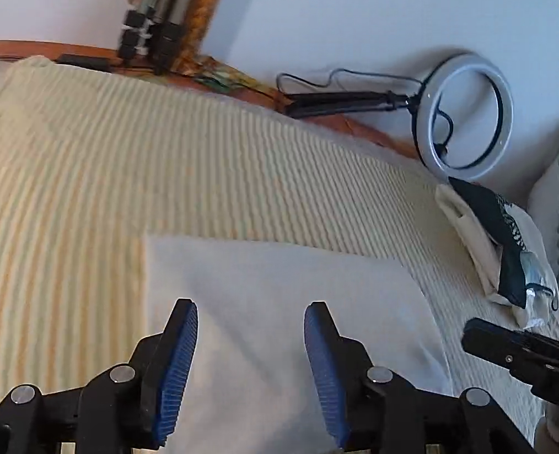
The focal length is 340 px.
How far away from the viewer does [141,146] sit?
271mm

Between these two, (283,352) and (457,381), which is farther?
(457,381)

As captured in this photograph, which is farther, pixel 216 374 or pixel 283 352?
pixel 283 352

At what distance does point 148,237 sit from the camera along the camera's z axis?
0.21 m

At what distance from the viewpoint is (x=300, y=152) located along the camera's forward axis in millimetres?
381

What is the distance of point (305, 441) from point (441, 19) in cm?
57.6

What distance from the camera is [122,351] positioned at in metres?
0.16

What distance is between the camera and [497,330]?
177 millimetres

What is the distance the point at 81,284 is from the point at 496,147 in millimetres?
710

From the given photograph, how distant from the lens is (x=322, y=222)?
1.029 ft

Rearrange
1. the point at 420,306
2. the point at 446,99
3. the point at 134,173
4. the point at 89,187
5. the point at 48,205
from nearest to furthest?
the point at 48,205 → the point at 89,187 → the point at 134,173 → the point at 420,306 → the point at 446,99

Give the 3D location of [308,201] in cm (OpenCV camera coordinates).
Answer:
(2.8, -2.4, 32.5)

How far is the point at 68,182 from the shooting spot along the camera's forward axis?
0.21 meters

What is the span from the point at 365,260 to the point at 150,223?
0.19 metres

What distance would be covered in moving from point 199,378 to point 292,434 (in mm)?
64

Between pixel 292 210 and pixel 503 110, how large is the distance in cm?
53.3

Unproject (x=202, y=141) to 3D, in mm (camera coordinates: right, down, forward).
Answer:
(-73, -82, 311)

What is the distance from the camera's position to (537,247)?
0.47 m

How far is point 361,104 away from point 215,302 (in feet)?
1.26

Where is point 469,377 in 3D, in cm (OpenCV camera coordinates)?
(19.3, 14.8, 27.5)

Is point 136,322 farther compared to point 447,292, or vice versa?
point 447,292

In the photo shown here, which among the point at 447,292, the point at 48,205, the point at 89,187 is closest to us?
the point at 48,205

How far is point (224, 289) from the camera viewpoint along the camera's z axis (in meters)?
0.21
